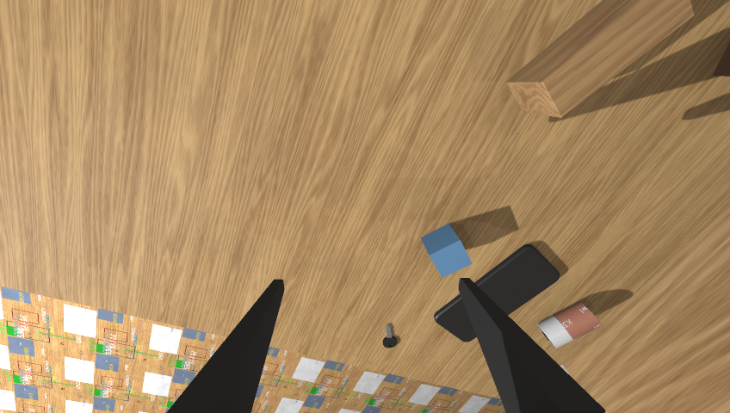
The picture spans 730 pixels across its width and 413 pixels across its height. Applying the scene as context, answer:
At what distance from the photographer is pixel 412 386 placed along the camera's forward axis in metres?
1.584

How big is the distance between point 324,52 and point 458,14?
0.112 meters

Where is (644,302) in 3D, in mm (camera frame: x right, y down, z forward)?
(539, 185, 520)

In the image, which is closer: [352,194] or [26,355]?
[352,194]

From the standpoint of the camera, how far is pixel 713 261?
45.5cm

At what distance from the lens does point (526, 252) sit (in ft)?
1.018

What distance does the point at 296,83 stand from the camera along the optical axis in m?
0.230

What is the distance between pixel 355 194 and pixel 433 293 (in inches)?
6.62

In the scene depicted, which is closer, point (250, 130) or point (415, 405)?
point (250, 130)

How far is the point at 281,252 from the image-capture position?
300 millimetres

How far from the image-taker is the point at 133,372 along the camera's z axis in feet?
4.576

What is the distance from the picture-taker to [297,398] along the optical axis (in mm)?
1567

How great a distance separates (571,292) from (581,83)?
27.8 centimetres

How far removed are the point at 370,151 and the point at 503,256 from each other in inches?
8.06

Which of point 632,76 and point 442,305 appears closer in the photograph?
point 632,76

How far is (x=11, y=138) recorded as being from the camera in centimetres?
23.5

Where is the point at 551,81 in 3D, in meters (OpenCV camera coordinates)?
(0.135, -0.090, 0.195)
